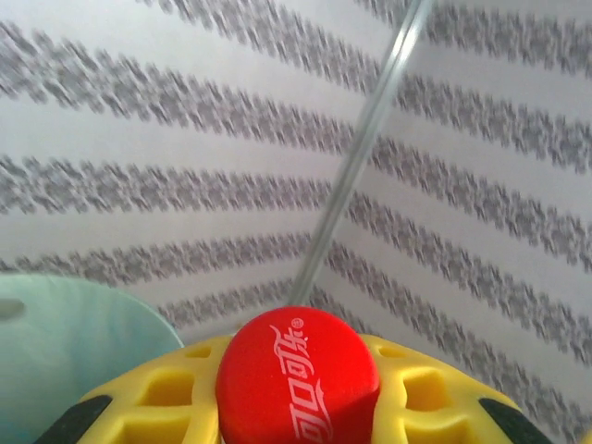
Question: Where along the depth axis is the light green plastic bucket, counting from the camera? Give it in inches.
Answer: Looks like 14.4 inches.

